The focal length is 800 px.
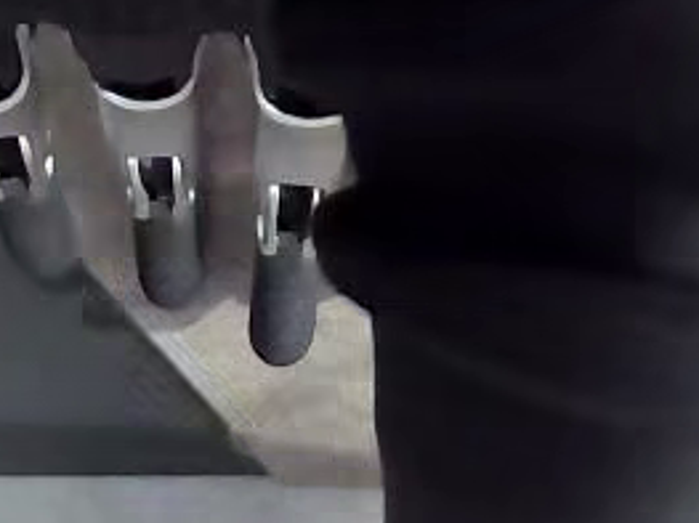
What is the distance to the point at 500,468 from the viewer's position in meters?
0.064

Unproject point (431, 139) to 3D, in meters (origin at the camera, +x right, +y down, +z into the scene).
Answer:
(0.006, -0.009, 0.062)

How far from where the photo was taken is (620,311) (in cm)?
5.6

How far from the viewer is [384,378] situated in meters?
0.071

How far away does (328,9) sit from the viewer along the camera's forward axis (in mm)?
67

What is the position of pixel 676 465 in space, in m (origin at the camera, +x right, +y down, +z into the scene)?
(0.024, 0.015, 0.059)

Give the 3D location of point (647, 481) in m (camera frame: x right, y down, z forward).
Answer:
(0.022, 0.017, 0.060)

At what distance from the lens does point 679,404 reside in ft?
0.182

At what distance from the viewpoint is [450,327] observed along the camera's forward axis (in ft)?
0.206

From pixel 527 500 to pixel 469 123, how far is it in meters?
0.030

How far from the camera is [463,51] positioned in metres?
0.058

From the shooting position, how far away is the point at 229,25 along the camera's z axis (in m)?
0.086

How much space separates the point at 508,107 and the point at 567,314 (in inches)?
0.58

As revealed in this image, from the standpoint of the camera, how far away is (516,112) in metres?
0.058
